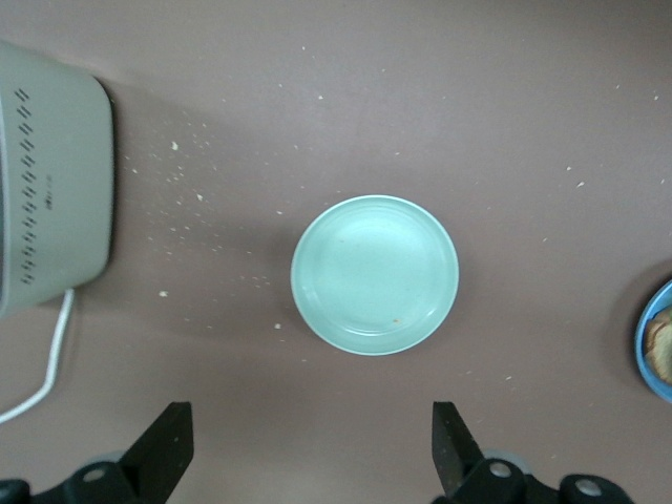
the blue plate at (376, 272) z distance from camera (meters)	0.50
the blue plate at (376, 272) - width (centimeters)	20
